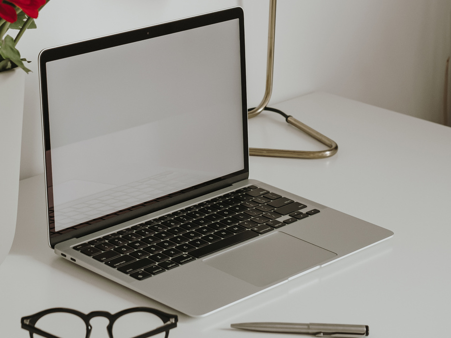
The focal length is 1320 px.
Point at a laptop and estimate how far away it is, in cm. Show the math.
Position in the image: (175, 170)
Edge pixels: (61, 46), (277, 283)
Span in the image = sqrt((277 - 61)^2 + (283 - 46)^2) = 321 px
True span: about 35.2 cm
Distance = focal length * true span / span in the image = 1320 * 35.2 / 321 = 144.7 cm
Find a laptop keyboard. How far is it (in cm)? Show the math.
Position in the image: (194, 231)
Edge pixels: (85, 256), (317, 209)
Span in the image = sqrt((317 - 85)^2 + (256 - 209)^2) = 237 px
True span: about 25.4 cm
Distance = focal length * true span / span in the image = 1320 * 25.4 / 237 = 141.5 cm
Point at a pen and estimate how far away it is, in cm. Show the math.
Position in the image: (309, 328)
Edge pixels: (232, 324), (368, 332)
Span in the image = sqrt((368 - 232)^2 + (332 - 324)^2) = 136 px
True span: about 12.8 cm
Distance = focal length * true span / span in the image = 1320 * 12.8 / 136 = 124.2 cm
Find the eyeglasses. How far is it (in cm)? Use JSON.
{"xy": [80, 330], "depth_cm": 124.5}
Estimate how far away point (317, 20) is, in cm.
195.3
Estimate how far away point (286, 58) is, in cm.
191.8
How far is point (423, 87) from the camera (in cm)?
215.5
